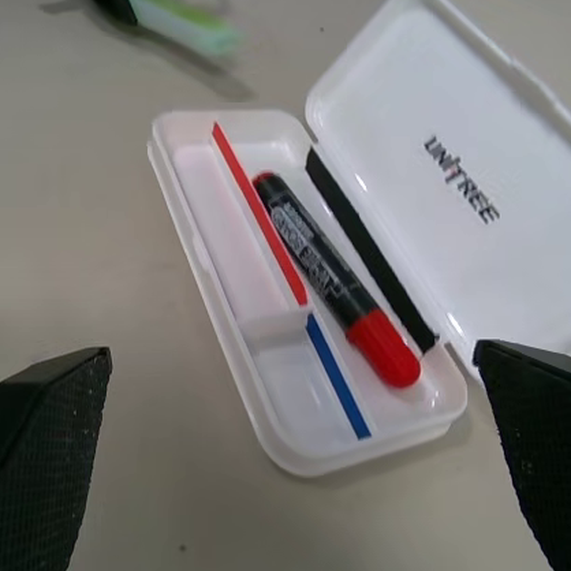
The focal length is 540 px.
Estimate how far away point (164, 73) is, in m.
0.35
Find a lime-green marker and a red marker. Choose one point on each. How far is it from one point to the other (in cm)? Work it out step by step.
Lime-green marker: at (194, 28), depth ≈ 35.1 cm
Red marker: at (370, 331), depth ≈ 24.5 cm
Difference across the image ≈ 21.7 cm
Depth difference = 35.1 − 24.5 = 10.6 cm
Straight-line distance = √(difference across the image² + depth difference²) = √(21.7² + 10.6²) = 24.2 cm
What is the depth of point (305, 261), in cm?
26.9
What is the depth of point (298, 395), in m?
0.23
